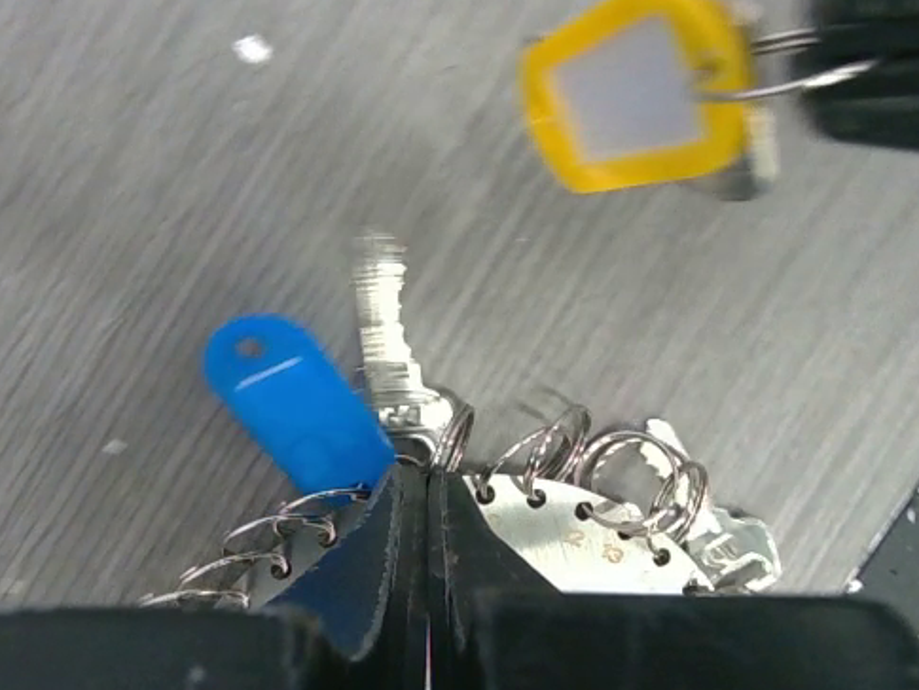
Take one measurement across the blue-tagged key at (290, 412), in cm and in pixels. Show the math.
Physical size ≈ 1.9 cm
Edge pixels: (258, 440), (338, 373)
Size in the image = √((338 - 258)² + (440 - 373)²) = 104 px
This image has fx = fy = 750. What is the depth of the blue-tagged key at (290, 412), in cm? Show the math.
Depth = focal length × physical size / size in the image = 750 × 1.9 / 104 = 13.7 cm
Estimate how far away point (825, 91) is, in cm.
6.5
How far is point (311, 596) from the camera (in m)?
0.084
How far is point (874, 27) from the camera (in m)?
0.060
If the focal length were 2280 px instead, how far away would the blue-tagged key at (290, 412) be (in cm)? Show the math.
Depth = focal length × physical size / size in the image = 2280 × 1.9 / 104 = 41.7 cm
